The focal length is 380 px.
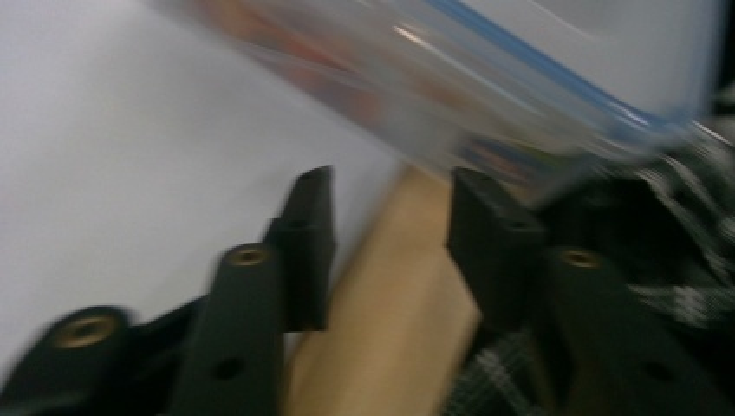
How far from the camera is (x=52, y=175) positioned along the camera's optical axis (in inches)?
4.77

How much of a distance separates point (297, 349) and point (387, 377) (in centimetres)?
2.9

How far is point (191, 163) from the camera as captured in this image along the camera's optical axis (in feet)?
0.43

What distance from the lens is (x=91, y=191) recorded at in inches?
4.78

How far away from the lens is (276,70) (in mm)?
152

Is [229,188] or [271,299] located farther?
[229,188]

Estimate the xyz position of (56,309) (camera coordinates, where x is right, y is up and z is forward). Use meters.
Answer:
(-0.089, -0.029, 0.106)

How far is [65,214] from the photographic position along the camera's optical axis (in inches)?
4.61

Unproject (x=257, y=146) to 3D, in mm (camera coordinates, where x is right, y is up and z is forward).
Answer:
(-41, 23, 140)

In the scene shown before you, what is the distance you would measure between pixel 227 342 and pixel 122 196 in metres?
0.10

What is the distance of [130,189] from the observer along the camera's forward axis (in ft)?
0.41

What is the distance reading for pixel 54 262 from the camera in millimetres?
111

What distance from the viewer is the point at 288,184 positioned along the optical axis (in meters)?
0.14

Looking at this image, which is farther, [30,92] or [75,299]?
[30,92]

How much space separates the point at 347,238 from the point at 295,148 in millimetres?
41

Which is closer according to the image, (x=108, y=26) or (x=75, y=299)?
(x=75, y=299)

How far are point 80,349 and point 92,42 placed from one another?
0.14 metres

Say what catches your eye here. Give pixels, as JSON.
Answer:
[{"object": "box", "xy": [486, 77]}]
